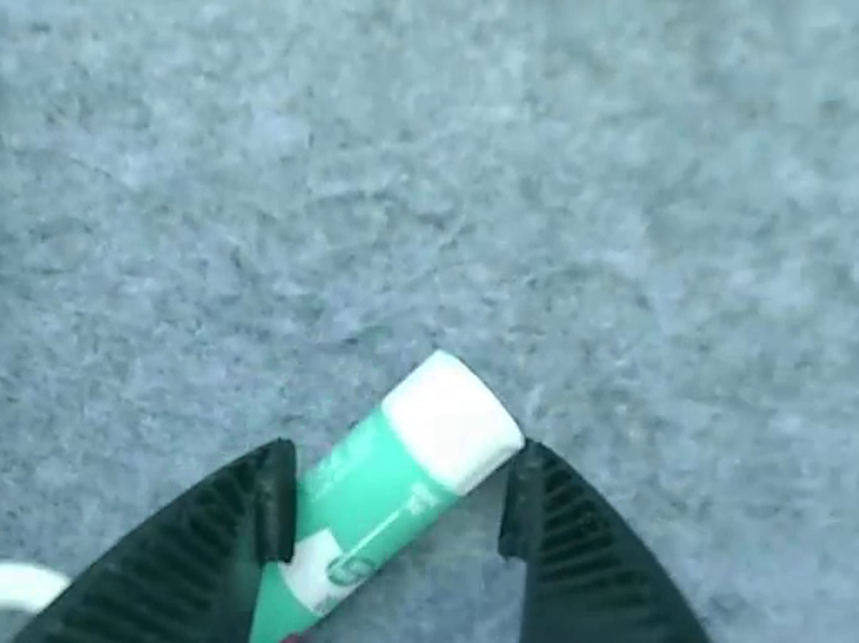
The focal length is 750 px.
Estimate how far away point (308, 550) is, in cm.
12.3
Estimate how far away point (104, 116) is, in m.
0.13
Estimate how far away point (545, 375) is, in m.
0.12
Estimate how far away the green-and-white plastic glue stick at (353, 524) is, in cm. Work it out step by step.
Real size: about 2.0 cm
Opposite edges: (307, 470), (386, 562)
Size in pixels = sqrt((386 - 307)^2 + (562 - 470)^2) = 121 px
Depth = focal length * real size / size in pixels = 750 * 2.0 / 121 = 12.4 cm
